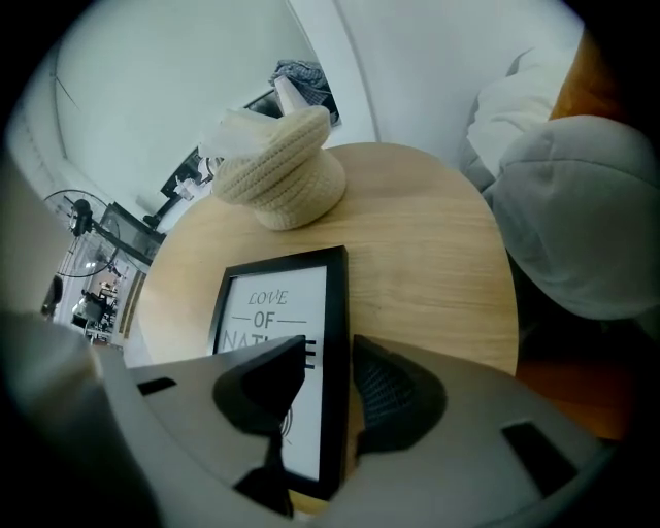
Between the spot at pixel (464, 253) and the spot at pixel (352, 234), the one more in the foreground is the spot at pixel (464, 253).
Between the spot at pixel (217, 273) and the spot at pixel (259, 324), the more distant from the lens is the spot at pixel (217, 273).
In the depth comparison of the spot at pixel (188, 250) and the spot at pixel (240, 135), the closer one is the spot at pixel (240, 135).
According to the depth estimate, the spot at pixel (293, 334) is 0.116 m from the camera.
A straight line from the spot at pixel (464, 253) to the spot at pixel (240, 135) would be 0.258 m long.
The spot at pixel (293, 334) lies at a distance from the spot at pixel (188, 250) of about 0.371 m.
